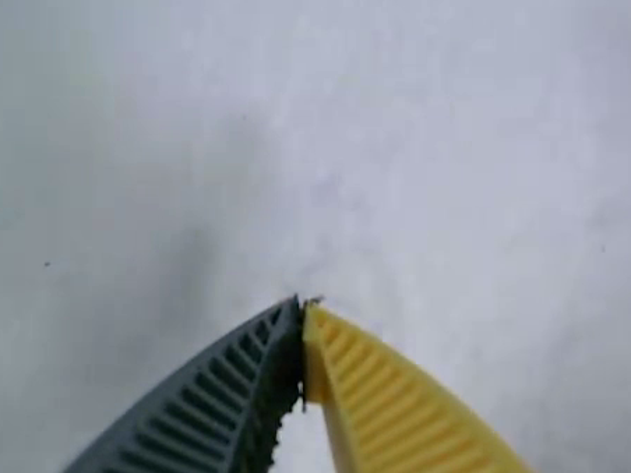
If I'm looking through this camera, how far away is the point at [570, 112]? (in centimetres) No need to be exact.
About 17 cm.
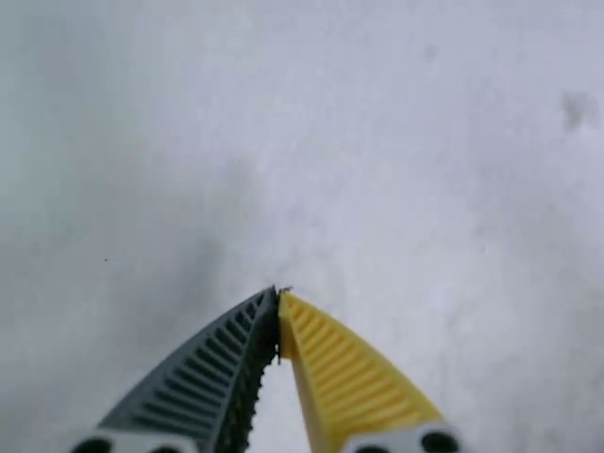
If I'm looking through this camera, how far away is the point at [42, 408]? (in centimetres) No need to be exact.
About 15 cm.
